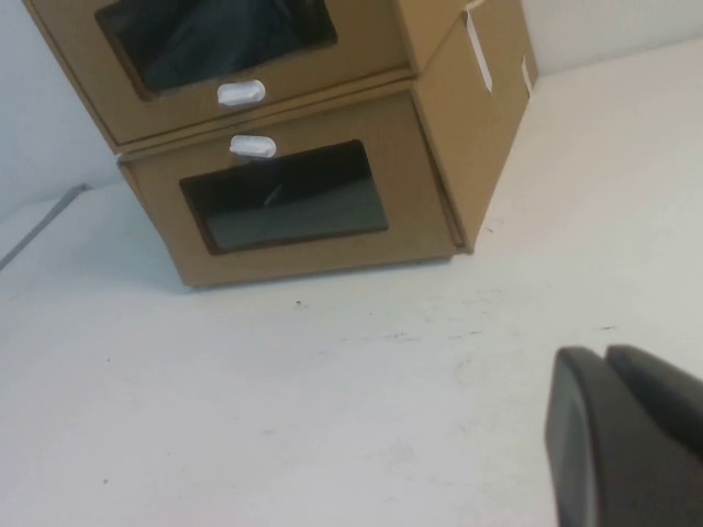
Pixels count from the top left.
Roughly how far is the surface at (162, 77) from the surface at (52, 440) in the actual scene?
roughly 11.5 inches
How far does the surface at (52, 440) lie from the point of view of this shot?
It's about 20.3 inches away.
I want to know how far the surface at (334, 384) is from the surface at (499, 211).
About 8.1 inches.
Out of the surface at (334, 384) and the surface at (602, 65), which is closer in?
Looks like the surface at (334, 384).
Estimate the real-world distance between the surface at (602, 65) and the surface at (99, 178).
I'd say 31.1 inches.
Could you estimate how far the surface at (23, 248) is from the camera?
Roughly 39.4 inches from the viewpoint.
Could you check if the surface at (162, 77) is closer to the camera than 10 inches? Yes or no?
no
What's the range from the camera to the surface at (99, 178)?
Approximately 43.5 inches.
